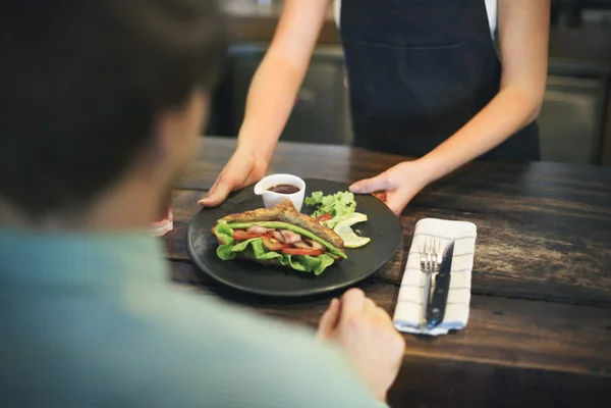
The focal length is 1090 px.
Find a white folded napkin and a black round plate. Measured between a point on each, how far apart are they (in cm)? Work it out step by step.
White folded napkin: at (456, 282), depth: about 140.4 cm
Black round plate: at (290, 277), depth: about 140.3 cm
Gap in the image plane: about 21.4 cm
Depth gap = 140.4 - 140.3 = 0.1 cm
Total distance = sqrt(gap in the image plane^2 + depth gap^2) = sqrt(21.4^2 + 0.1^2) = 21.4 cm
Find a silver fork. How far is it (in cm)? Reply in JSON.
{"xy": [429, 269], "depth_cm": 142.4}
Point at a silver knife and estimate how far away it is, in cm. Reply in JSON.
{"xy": [441, 290], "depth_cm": 136.8}
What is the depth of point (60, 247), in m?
0.958
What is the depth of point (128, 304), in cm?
95.8
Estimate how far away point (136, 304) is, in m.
0.961
